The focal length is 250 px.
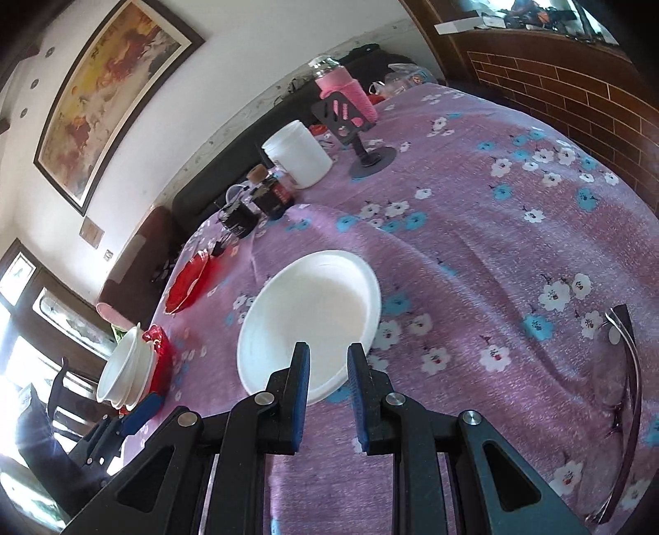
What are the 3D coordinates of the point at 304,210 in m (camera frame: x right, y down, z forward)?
(-0.029, -0.104, 0.348)

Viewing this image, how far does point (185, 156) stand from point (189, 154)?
33 millimetres

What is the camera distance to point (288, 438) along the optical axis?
6.5 centimetres

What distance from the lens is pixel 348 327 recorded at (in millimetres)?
199

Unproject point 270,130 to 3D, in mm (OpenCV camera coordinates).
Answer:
(-315, -880, 1234)

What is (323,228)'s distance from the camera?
1.004 feet

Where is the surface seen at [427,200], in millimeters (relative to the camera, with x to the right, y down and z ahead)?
(107, -89, 241)

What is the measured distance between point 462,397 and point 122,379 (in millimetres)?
396

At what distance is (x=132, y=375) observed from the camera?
26.7cm

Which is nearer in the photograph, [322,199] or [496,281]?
[496,281]

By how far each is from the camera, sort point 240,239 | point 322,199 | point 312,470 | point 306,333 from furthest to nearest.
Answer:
1. point 240,239
2. point 322,199
3. point 306,333
4. point 312,470

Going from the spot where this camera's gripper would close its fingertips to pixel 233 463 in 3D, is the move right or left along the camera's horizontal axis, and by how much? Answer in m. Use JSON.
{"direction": "left", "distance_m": 0.024}

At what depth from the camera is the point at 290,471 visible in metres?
0.16

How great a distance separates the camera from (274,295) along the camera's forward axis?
0.766 feet

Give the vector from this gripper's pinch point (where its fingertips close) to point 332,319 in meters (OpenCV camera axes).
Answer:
(0.005, -0.006, 0.083)

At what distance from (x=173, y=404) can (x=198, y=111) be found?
5.714 feet

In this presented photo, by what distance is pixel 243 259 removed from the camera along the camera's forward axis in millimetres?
403

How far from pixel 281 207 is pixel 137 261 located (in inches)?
56.29

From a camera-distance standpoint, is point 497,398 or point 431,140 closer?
point 497,398

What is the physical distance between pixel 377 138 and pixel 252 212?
27.7 centimetres

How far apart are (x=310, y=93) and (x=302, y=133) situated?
3.574 feet

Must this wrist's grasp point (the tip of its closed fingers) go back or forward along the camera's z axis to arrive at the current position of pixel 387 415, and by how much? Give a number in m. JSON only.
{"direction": "back", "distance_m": 0.057}

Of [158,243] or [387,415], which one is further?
[158,243]

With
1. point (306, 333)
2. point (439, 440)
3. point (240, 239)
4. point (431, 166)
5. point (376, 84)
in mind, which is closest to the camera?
point (439, 440)

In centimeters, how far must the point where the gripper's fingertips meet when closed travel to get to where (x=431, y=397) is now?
7.8

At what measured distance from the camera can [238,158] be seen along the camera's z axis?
134.5cm

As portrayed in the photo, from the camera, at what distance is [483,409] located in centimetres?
11.7
